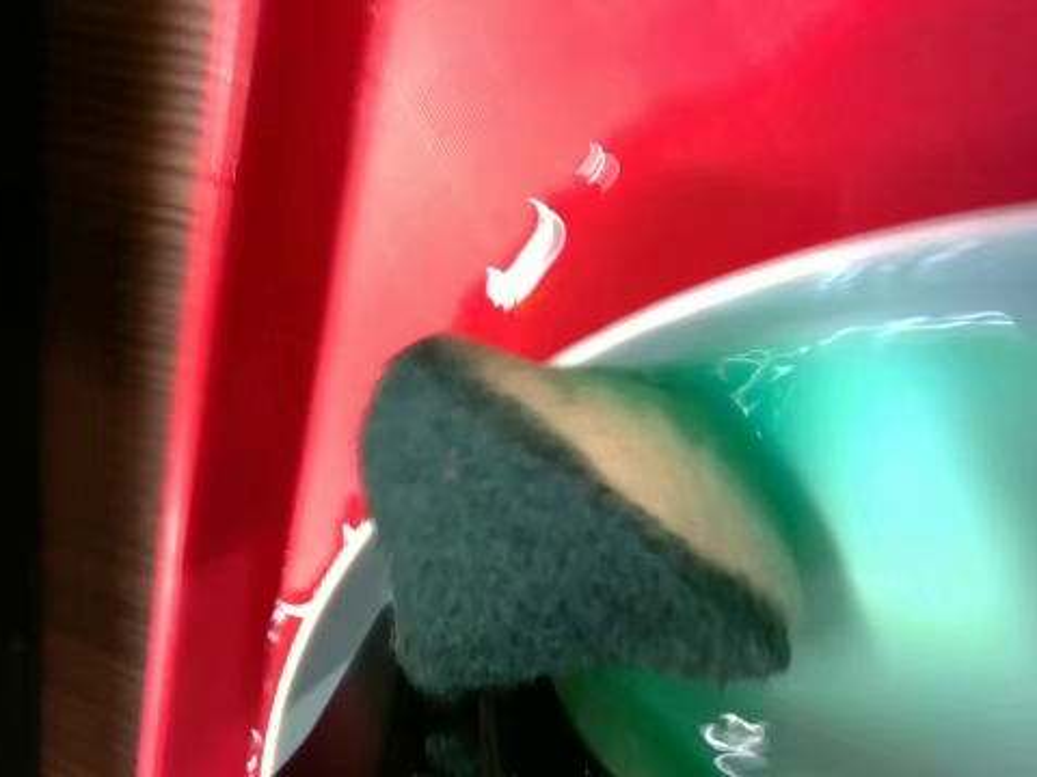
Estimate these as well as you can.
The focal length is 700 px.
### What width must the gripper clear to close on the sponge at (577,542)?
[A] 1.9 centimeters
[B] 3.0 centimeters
B

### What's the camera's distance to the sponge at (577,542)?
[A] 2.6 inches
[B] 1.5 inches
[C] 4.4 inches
A

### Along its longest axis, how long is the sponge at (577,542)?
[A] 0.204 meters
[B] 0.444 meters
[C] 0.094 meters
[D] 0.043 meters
D

